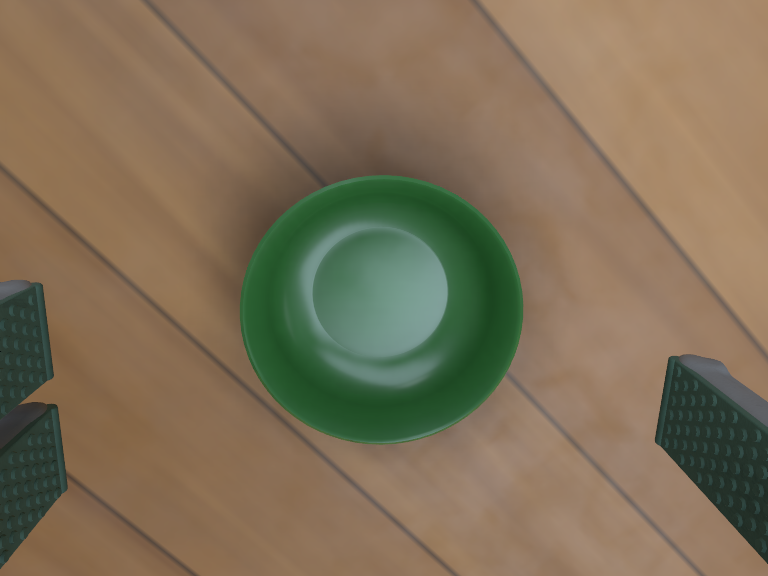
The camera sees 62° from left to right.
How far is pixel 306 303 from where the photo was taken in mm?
266

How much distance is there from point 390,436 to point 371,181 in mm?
101

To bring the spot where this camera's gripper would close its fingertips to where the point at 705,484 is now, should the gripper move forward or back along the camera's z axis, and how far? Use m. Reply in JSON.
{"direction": "back", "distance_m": 0.019}

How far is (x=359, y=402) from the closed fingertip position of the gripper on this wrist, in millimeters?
96

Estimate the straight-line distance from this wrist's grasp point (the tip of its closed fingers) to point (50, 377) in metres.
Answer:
0.08

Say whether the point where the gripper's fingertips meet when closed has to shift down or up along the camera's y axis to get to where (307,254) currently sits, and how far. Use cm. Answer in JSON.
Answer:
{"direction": "up", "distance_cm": 4.3}

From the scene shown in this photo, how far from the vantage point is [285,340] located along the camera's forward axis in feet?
0.86

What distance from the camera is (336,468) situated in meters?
0.30

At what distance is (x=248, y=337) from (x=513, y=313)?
10.0cm

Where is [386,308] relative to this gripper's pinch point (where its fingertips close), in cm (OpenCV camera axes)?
(0.7, -2.0, 9.6)

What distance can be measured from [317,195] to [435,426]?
102 millimetres

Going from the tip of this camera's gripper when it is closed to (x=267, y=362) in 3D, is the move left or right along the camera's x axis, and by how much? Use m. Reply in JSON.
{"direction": "left", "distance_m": 0.040}

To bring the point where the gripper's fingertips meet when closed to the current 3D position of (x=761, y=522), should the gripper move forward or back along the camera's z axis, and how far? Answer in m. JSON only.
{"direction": "back", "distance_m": 0.041}

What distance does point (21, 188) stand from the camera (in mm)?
257

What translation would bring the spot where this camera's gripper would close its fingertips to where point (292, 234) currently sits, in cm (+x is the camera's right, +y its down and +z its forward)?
(-3.0, -5.0, 7.3)

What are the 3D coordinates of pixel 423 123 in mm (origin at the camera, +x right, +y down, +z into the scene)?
(16, -66, 255)

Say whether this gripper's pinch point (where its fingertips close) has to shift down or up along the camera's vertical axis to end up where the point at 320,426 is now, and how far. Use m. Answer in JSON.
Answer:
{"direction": "down", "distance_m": 0.025}

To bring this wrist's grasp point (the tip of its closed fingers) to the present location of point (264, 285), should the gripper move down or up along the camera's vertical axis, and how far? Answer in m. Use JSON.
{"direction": "up", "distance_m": 0.030}

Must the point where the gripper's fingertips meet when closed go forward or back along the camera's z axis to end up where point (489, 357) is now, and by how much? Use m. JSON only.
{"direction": "forward", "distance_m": 0.080}

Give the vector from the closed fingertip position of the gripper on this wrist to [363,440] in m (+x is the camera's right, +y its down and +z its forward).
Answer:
(-0.003, 0.031, 0.077)
